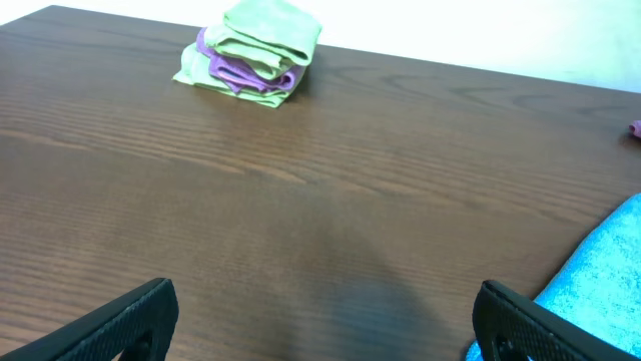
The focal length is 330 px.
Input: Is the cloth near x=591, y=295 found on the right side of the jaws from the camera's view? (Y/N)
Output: Y
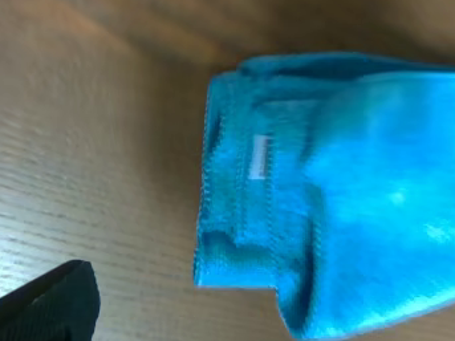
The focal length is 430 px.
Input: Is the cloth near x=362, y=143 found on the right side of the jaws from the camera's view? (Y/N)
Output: Y
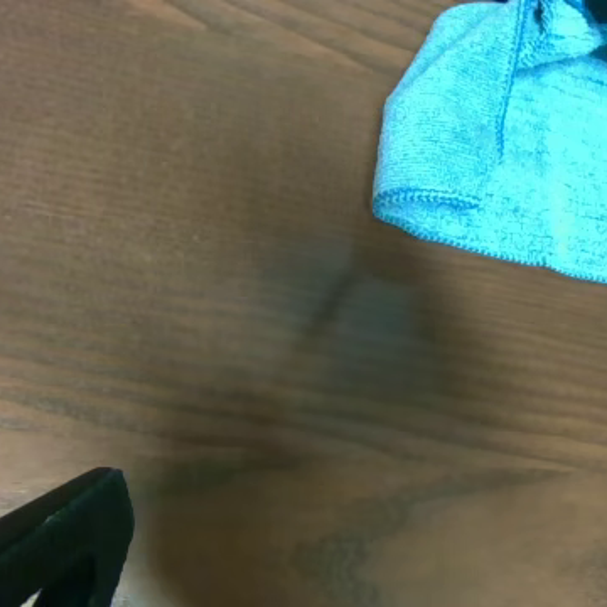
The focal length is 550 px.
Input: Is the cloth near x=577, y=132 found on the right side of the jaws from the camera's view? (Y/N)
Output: Y
